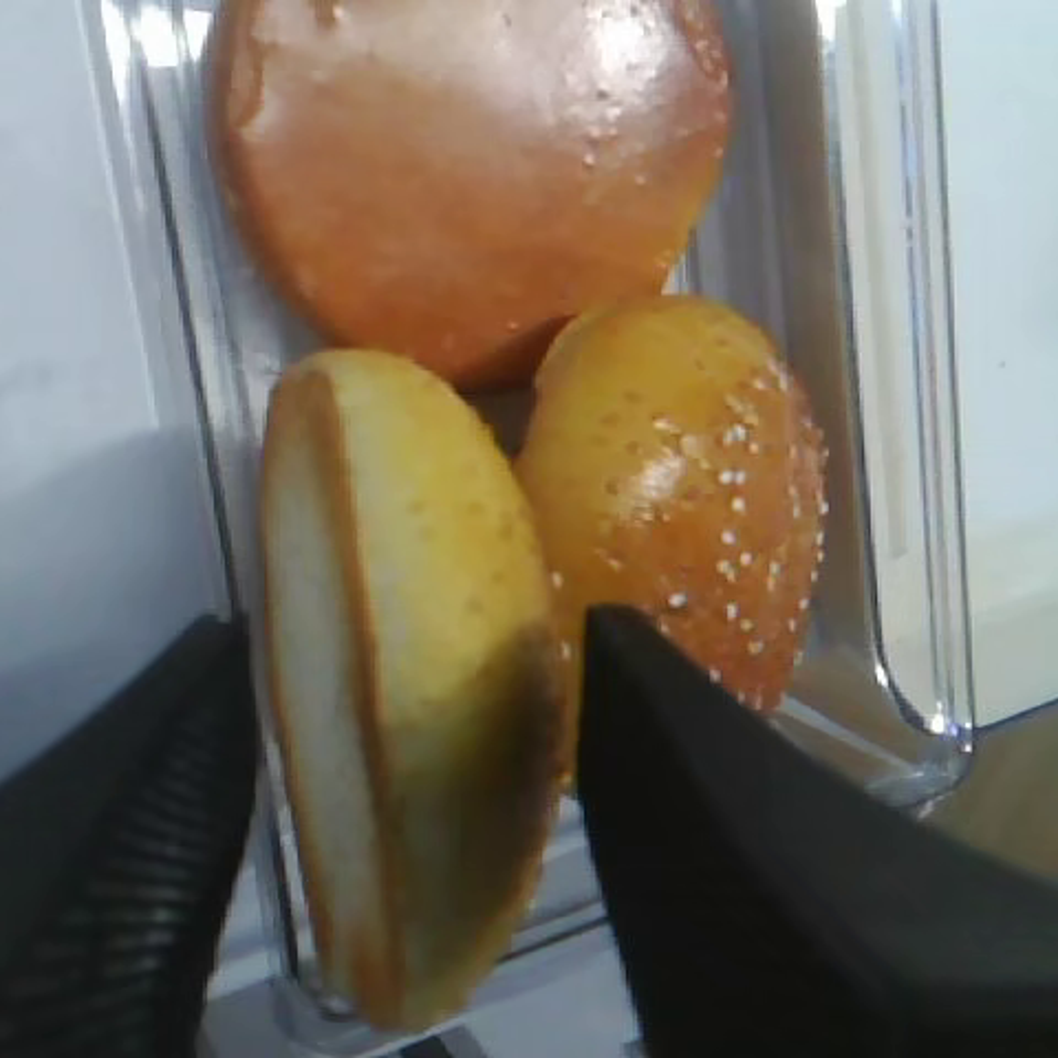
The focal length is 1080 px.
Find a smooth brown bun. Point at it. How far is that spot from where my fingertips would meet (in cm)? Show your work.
Where the fingertips would meet: pixel (417, 727), depth ≈ 12.1 cm
Smooth brown bun: pixel (457, 175), depth ≈ 18.0 cm
Ahead = object depth − fingertip depth = 18.0 − 12.1 = 5.9 cm
Right of the fingertips ≈ 0.7 cm
Down from the fingertips ≈ -7.8 cm
Total distance = √(ahead² + right² + down²) = √(5.9² + 0.7² + (-7.8)²) = 9.8 cm
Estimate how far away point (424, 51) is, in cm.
17.6
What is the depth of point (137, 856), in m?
0.076
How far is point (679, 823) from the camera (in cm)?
8.7
